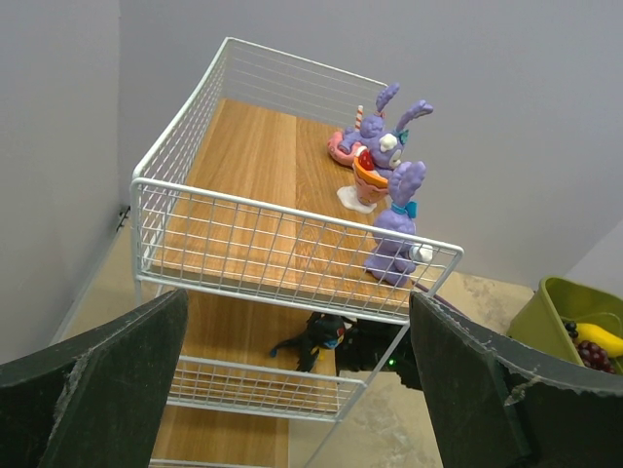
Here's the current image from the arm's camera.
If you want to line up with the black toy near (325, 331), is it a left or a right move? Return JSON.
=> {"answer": "right"}
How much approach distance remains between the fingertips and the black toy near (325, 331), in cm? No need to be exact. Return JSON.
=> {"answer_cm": 11}
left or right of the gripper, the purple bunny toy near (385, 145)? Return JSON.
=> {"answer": "right"}
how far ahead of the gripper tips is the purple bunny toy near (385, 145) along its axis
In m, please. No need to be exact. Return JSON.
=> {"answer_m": 0.18}
